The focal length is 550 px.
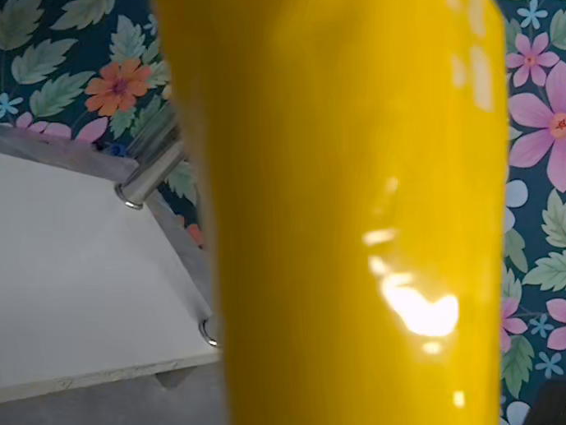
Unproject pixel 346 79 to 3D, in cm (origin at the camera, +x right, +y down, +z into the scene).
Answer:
(0.6, -1.1, 5.1)

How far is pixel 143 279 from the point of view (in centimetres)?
53.6

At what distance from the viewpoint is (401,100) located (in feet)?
0.169

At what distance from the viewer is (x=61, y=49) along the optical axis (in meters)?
0.673

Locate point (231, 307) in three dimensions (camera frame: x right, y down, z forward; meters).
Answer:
(-0.005, 0.010, 0.061)

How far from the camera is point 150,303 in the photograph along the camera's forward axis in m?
0.518

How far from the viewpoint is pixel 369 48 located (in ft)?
0.167

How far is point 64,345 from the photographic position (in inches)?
16.37

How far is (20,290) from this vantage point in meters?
0.425

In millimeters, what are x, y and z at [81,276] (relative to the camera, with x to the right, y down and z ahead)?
(-154, 51, 480)

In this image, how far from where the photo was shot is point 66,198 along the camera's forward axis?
540 mm

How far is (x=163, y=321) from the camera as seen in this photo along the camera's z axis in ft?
1.689
